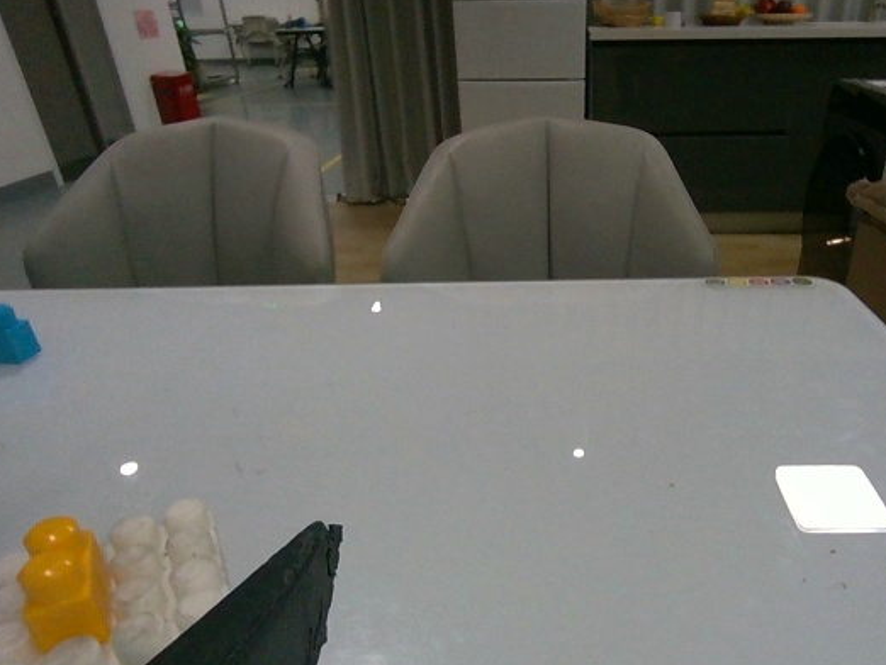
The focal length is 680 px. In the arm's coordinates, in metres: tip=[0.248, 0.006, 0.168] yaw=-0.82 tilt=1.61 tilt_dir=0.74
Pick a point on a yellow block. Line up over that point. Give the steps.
Yellow block: pixel (61, 579)
Going straight down, the gripper lands: below the picture
Offset right in the picture ≈ -0.265 m
Offset up in the picture ≈ 0.189 m
Picture right, in the arm's axes = (cos(yaw), sin(yaw)) = (cos(-0.82), sin(-0.82)) = (0.682, -0.731)
Picture up, in the arm's axes = (-sin(yaw), cos(yaw)) = (0.731, 0.682)
Move = offset right * picture right + offset up * picture up = -0.265 * (0.682, -0.731) + 0.189 * (0.731, 0.682) = (-0.043, 0.323) m
New position = tip + move = (0.248, 0.006) + (-0.043, 0.323) = (0.205, 0.329) m
Distance to move = sqrt((-0.043)^2 + 0.323^2) = 0.326 m
Lined up before moving (within 0.02 m)? 0.326 >= 0.02, so no
